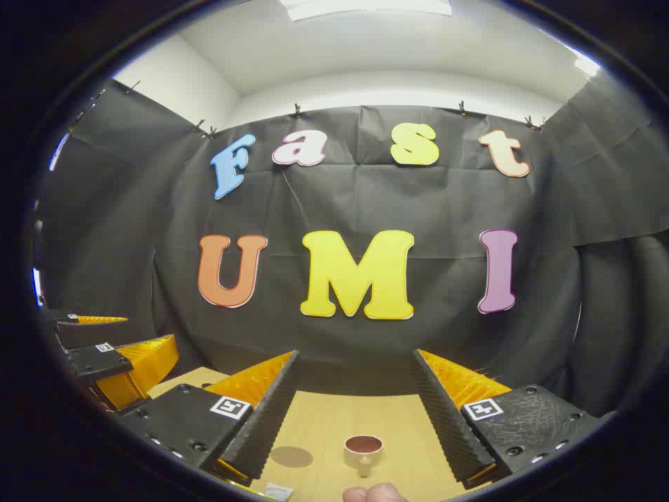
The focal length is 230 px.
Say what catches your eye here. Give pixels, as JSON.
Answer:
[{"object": "coaster", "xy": [291, 457]}, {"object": "small pale cup", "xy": [363, 450]}, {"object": "desktop", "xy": [331, 425]}]

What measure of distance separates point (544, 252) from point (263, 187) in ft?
3.742

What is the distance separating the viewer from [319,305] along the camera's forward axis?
67.8 centimetres

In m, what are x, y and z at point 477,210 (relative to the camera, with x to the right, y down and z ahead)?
(0.497, -0.169, 0.652)

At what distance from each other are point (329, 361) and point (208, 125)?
1734 mm

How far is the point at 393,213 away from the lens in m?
0.717

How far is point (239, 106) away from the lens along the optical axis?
121.8 cm

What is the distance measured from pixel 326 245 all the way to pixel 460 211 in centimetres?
48.0

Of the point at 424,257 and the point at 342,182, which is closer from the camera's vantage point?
the point at 424,257

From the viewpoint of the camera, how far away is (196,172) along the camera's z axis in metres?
0.924

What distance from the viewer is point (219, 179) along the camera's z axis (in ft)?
2.955

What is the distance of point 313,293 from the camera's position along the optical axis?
0.692 meters

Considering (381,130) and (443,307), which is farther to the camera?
(381,130)

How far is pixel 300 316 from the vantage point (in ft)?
2.225

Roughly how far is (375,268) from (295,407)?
0.576m

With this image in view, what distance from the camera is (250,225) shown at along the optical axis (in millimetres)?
800

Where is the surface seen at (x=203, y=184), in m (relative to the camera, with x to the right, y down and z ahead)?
(-0.647, -0.366, 0.905)
